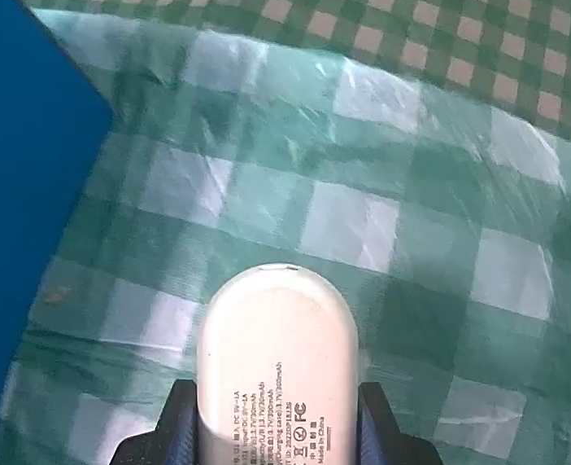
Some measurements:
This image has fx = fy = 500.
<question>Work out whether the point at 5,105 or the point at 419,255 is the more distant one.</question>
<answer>The point at 419,255</answer>
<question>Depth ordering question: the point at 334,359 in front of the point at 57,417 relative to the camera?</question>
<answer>Yes</answer>
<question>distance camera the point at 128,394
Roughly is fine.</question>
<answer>Roughly 186 mm</answer>
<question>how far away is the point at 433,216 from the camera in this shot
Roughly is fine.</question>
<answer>Roughly 192 mm</answer>
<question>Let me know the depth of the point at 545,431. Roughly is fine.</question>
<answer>Roughly 170 mm</answer>
